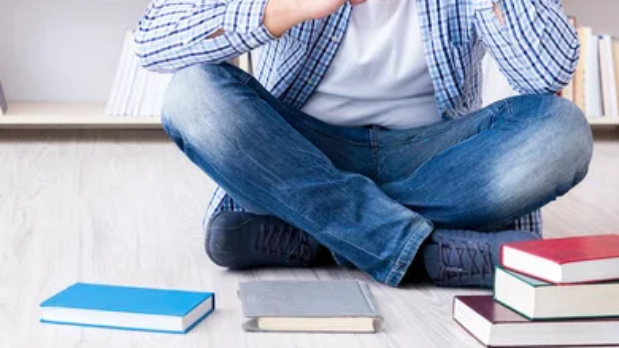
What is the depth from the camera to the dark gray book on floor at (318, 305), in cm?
158.9
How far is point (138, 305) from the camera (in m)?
1.610
